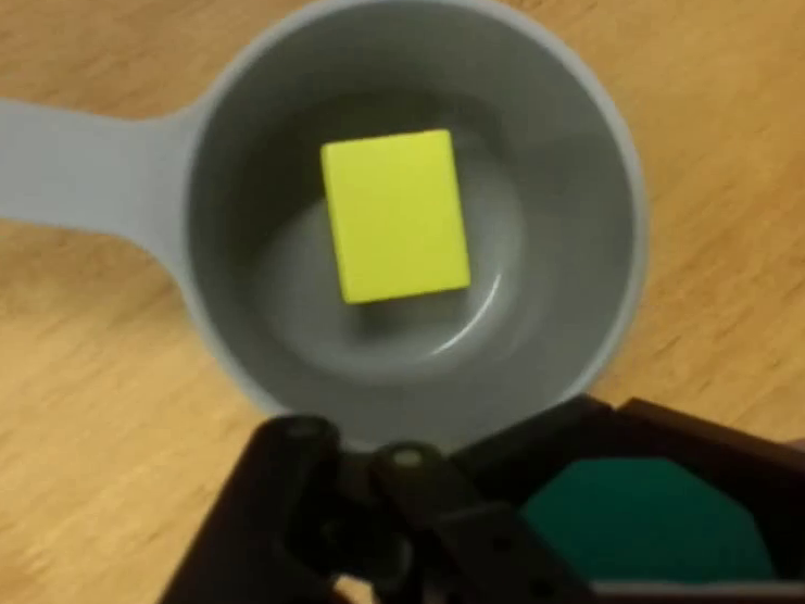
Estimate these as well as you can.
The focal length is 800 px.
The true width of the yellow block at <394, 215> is 1.1 inches.
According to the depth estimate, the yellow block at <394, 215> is 6.4 inches from the camera.
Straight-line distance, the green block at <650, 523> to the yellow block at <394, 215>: 3.3 inches.
